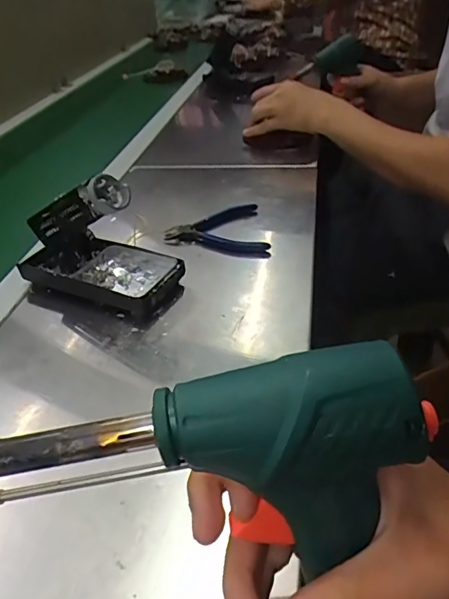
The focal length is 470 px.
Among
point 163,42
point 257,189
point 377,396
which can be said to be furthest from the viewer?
point 163,42

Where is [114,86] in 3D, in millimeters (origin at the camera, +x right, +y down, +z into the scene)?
(-354, -685, 1523)

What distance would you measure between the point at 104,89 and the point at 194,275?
124.6 centimetres

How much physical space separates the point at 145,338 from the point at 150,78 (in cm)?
128.6

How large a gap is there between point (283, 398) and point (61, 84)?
5.166 ft

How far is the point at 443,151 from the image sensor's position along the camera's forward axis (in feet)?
2.163

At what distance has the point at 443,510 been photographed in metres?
0.179

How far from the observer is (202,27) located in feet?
8.375

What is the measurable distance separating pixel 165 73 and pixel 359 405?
59.48 inches

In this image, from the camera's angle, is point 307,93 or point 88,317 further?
point 307,93

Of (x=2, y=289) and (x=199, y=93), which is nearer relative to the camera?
(x=2, y=289)

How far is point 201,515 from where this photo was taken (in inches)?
7.25

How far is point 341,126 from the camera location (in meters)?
0.748

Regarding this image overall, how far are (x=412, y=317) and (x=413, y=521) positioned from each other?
31.30 inches

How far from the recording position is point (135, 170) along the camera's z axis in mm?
815

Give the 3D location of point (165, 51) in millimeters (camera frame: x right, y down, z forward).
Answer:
(-269, -1122, 2149)

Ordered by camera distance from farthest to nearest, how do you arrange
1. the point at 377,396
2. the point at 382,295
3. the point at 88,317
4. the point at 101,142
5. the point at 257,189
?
the point at 101,142 > the point at 382,295 > the point at 257,189 > the point at 88,317 > the point at 377,396

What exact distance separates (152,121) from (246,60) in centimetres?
37.2

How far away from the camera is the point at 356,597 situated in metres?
0.160

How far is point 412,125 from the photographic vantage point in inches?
44.94

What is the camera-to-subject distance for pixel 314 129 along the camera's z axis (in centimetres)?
81.3

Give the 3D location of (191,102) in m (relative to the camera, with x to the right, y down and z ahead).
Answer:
(-0.098, -0.581, 1.399)

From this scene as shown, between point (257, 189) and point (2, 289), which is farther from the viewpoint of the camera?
point (257, 189)
